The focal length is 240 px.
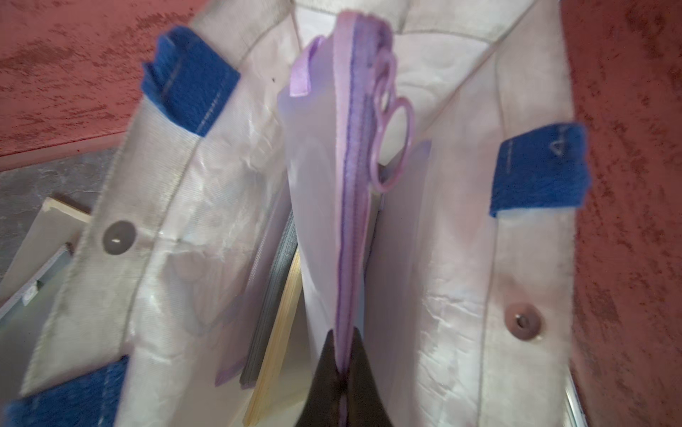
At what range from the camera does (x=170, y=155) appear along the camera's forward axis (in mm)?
117

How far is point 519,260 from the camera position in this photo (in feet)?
0.369

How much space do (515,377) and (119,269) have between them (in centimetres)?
18.1

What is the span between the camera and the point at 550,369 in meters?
0.095

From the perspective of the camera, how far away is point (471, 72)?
0.159 metres

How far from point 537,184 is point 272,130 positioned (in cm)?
16.0

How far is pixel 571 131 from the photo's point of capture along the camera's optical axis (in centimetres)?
10.3

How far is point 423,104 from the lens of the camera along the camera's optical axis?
199mm

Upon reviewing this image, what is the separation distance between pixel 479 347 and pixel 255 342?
0.539 feet

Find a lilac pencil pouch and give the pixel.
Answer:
(321,184)

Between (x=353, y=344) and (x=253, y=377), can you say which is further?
(x=253, y=377)

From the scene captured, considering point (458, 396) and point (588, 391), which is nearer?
point (458, 396)

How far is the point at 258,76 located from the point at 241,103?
0.019 meters

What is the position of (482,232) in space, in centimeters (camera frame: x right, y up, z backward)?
(8.0, -1.1, -13.1)

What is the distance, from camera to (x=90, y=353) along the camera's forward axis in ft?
0.336

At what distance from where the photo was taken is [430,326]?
0.149m

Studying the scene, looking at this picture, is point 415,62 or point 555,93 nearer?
point 555,93

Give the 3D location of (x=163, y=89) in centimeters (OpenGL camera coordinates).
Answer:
(-7.5, 4.9, -10.4)

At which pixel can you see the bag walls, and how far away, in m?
(221,184), 0.149 m
